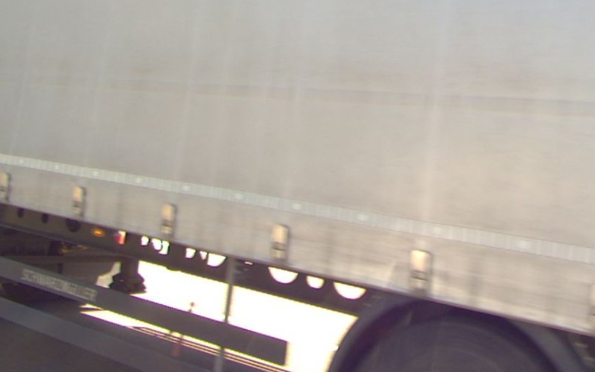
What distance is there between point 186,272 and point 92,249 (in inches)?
36.0

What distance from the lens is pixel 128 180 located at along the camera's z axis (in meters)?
3.57

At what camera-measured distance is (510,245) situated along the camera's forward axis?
2228 mm

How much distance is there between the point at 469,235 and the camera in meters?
2.35

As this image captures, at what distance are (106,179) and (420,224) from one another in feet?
5.81

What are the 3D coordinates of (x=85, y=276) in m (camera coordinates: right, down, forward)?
(-1.55, 0.65, 5.64)

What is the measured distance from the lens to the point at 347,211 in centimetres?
274

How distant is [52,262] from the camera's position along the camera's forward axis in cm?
538

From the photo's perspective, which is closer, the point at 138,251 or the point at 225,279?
the point at 225,279

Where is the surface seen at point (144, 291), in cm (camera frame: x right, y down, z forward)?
(-128, 87, 642)

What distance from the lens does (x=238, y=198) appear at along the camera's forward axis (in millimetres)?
3108

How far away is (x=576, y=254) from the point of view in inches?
81.5

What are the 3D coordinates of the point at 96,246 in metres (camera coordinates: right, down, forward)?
(-1.22, 0.36, 4.70)

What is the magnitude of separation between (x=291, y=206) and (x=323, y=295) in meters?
0.55

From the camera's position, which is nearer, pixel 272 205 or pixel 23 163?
pixel 272 205

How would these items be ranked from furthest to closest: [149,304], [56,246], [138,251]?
[149,304], [56,246], [138,251]

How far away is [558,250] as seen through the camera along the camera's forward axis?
6.95ft

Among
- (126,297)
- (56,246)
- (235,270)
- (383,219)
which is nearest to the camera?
(383,219)

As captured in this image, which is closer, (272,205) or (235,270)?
(272,205)

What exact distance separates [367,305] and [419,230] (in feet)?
2.06

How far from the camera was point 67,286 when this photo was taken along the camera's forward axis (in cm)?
504

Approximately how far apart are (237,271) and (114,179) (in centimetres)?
76

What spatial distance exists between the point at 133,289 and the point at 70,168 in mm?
2286
